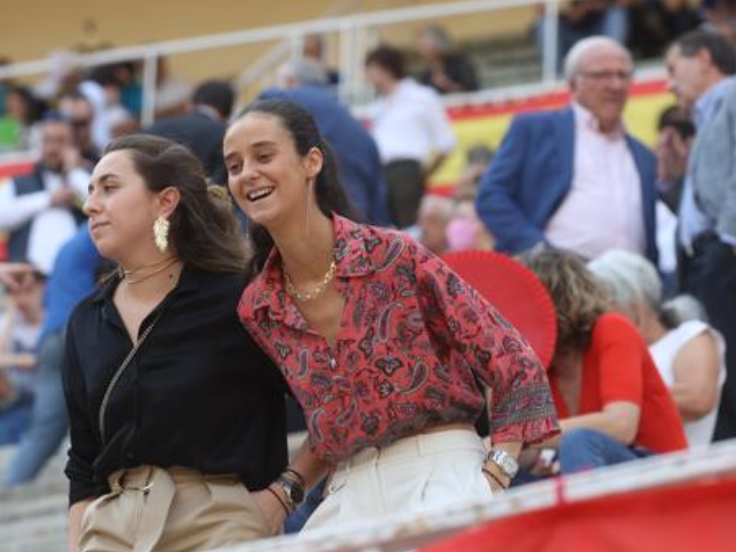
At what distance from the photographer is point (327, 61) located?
58.1 ft

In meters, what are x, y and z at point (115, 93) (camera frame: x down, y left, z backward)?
(-1.42, 1.97, -16.56)

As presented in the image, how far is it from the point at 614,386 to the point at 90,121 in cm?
864

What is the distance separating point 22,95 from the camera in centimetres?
1769

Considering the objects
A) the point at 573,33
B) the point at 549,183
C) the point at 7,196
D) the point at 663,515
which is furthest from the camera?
the point at 573,33

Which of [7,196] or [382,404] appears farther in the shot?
[7,196]

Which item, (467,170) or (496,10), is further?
(496,10)

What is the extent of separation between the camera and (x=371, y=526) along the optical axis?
12.3 feet

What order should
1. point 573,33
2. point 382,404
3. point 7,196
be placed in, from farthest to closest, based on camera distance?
point 573,33 → point 7,196 → point 382,404

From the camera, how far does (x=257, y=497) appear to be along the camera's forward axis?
4.94m

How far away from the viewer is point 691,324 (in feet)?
23.7

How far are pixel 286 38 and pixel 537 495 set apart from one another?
14732 millimetres

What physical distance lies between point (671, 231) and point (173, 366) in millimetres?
4915

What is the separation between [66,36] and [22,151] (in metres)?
4.81

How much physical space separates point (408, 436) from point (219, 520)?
502 millimetres

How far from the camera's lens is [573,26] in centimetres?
1605

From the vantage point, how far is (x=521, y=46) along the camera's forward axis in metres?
18.7

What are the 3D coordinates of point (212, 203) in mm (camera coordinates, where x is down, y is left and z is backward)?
(-181, 387, -5302)

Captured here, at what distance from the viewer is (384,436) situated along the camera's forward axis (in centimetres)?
469

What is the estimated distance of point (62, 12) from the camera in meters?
22.0

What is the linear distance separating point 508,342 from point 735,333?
326cm

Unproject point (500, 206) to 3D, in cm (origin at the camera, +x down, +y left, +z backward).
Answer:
(-27, -52, -842)

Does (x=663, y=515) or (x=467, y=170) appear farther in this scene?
(x=467, y=170)
